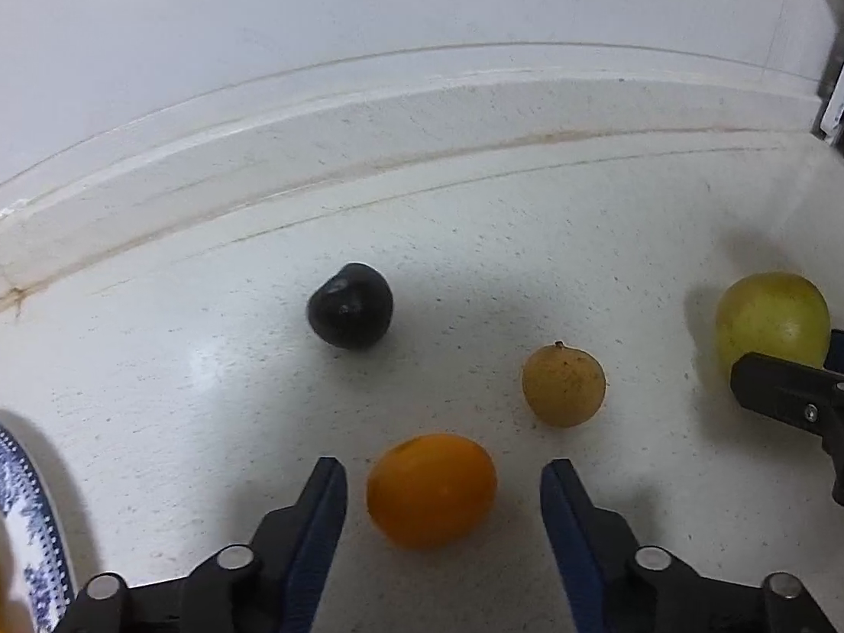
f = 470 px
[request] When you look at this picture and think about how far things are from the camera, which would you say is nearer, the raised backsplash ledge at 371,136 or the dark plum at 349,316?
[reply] the dark plum
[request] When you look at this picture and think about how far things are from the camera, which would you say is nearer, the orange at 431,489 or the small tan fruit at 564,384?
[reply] the orange
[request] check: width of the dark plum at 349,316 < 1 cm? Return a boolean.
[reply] false
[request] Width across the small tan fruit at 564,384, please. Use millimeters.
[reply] approximately 25 mm
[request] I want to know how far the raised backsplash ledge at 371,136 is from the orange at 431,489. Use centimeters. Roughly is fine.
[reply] approximately 19 cm
